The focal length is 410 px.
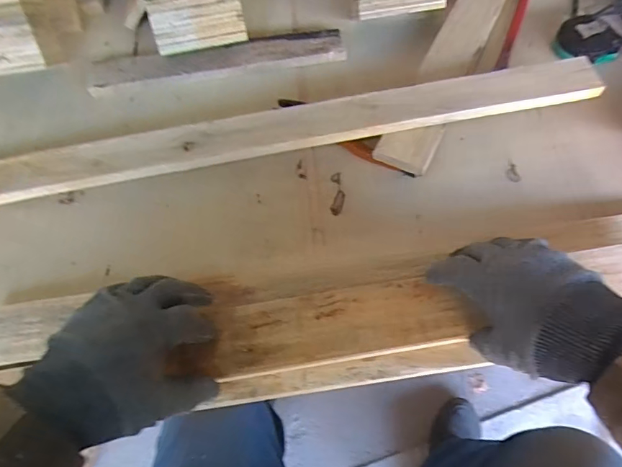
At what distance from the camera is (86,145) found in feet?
1.716

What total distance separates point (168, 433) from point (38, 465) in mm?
252

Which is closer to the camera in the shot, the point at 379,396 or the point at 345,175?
the point at 345,175

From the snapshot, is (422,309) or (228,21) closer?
(422,309)

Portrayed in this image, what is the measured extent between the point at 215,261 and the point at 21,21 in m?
0.430

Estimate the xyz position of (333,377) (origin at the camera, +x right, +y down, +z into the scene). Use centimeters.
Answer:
(2.1, 13.6, 39.0)

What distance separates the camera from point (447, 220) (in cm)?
47.3

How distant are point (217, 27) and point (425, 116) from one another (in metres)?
0.307

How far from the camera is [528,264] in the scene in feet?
1.013

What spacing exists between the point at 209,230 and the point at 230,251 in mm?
42

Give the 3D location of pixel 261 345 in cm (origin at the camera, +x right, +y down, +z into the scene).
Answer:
(-4.5, 10.1, 37.4)

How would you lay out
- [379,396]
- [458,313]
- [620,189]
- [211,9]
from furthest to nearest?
[379,396] > [211,9] > [620,189] > [458,313]

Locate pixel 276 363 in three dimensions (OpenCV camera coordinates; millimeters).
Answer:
(-30, 116, 369)

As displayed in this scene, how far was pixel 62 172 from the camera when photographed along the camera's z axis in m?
0.528

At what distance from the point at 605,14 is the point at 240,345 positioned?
64.5cm

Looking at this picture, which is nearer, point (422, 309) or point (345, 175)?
point (422, 309)

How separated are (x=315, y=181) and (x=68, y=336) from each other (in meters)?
0.304

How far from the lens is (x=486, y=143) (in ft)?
1.656

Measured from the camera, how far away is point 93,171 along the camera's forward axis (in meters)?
0.499

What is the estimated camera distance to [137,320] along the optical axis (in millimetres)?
306

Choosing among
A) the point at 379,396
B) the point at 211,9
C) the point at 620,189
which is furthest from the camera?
the point at 379,396

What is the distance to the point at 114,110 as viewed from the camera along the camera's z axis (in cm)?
57.8

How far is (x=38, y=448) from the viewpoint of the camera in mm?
252
